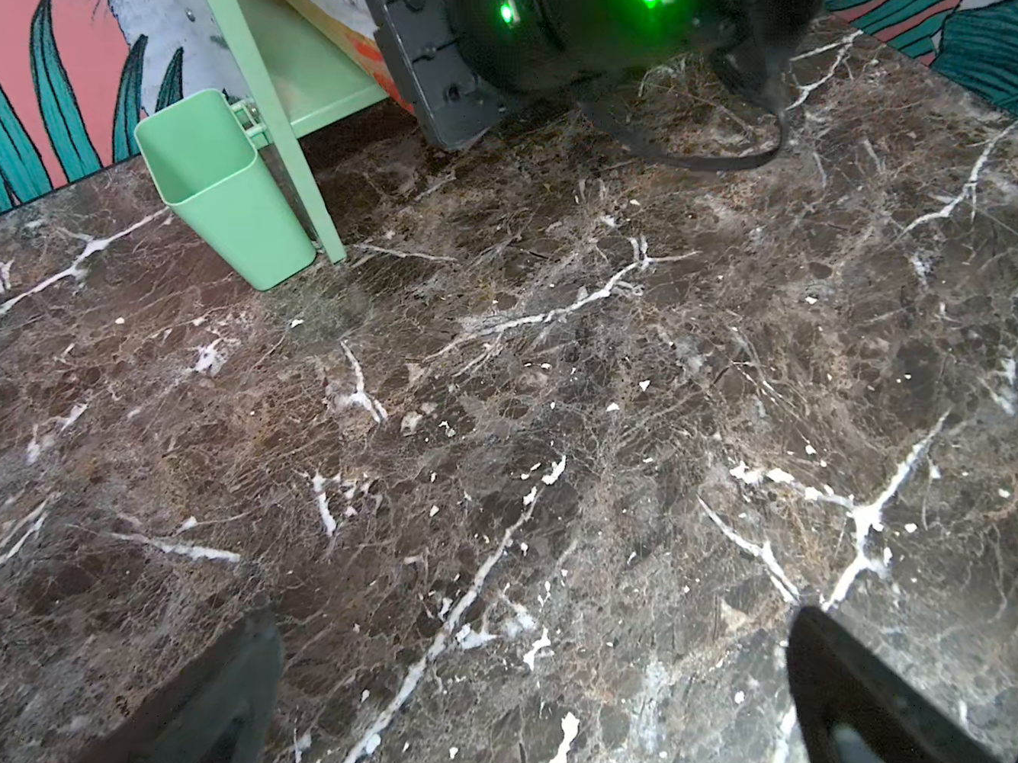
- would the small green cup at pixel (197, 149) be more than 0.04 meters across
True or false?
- true
